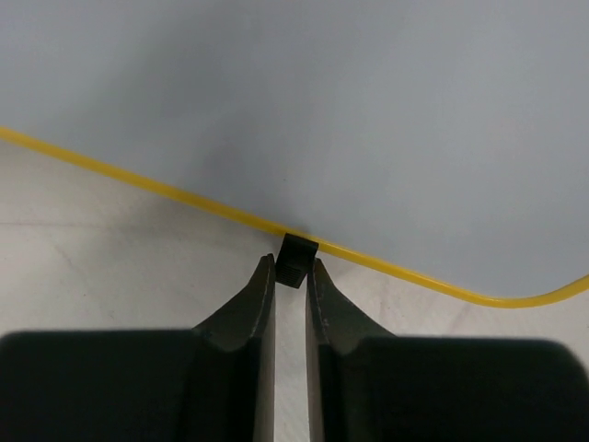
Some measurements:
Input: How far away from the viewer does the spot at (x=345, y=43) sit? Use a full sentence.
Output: Along the camera's viewing axis, the spot at (x=345, y=43) is 149mm out.
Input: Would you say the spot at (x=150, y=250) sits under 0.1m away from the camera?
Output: Nope.
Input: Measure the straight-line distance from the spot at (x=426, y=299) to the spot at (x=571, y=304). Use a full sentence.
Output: The direct distance between the spot at (x=426, y=299) and the spot at (x=571, y=304) works out to 76mm.
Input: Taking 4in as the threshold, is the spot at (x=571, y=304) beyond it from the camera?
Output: Yep.
